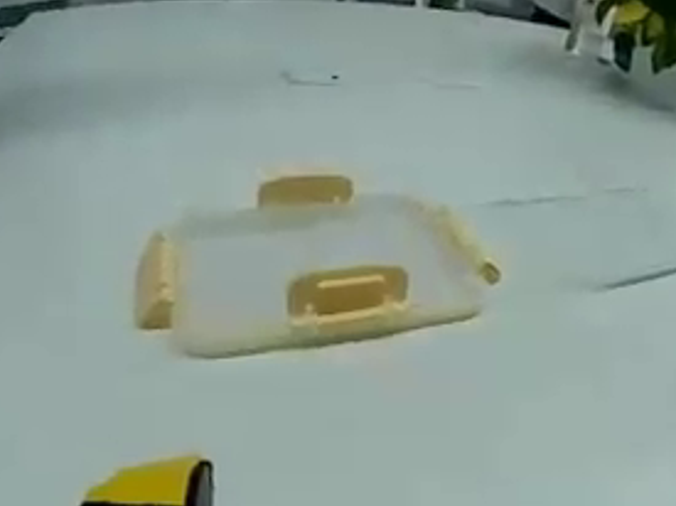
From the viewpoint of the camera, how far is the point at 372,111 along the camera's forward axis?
20.34 inches

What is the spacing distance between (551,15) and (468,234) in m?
1.548

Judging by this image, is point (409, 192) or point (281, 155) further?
point (281, 155)

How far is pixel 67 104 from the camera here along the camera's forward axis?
1.582 ft

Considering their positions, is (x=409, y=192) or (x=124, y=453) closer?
(x=124, y=453)

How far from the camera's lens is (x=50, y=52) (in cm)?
64.1

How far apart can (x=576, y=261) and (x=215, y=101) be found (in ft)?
1.225

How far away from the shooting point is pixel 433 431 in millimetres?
216

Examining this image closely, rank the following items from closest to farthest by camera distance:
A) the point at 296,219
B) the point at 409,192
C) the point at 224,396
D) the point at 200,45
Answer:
the point at 224,396 < the point at 296,219 < the point at 409,192 < the point at 200,45

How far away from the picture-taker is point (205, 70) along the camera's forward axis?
593 millimetres

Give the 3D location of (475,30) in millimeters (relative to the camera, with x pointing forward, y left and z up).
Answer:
(1004, -275, 472)

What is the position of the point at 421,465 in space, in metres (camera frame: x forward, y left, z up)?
(0.201, -0.031, -0.088)

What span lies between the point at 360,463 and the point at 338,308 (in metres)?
0.076

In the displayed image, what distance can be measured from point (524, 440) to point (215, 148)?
0.324 metres

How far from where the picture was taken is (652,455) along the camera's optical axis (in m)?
0.200

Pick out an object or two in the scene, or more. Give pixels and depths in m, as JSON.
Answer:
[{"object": "container", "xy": [313, 278], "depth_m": 0.241}, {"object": "slick bench", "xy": [55, 433], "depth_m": 0.195}]

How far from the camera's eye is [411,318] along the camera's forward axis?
0.269m

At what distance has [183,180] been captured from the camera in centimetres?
37.3
